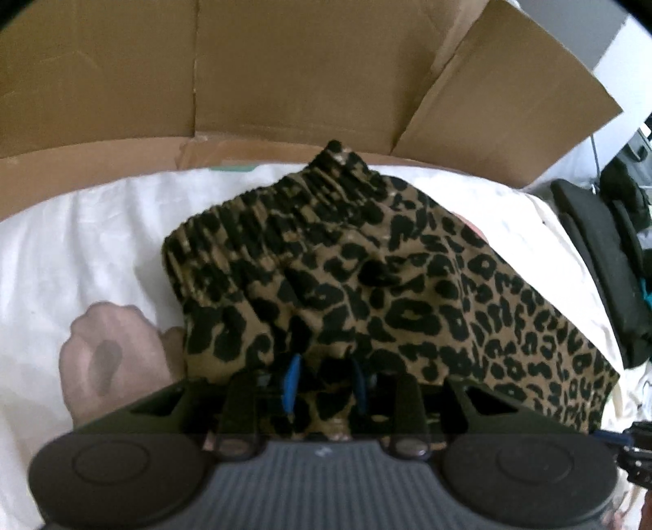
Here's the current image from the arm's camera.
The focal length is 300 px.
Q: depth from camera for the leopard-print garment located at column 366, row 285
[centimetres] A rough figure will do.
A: 18 cm
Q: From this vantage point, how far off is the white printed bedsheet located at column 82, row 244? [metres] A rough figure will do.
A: 0.17 m
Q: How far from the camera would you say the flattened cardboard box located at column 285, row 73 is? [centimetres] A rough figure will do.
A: 24 cm
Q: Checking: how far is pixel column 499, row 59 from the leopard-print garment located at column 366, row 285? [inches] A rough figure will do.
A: 10 in
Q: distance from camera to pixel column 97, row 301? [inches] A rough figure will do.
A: 6 in
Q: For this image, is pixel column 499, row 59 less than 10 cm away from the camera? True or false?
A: false
